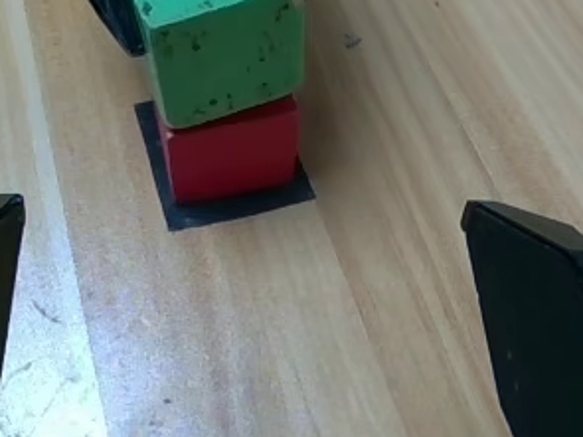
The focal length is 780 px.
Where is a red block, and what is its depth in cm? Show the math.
Position in the image: (240, 153)
Endpoints: (166, 162), (297, 141)
Span in the image = √((297 - 166)² + (162 - 141)²) = 133 px
Real span ≈ 4.1 cm
Distance = focal length · real span / span in the image = 780 · 4.1 / 133 = 24.0 cm
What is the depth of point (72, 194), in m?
0.263
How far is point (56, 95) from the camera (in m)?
0.286
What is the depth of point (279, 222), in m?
0.253
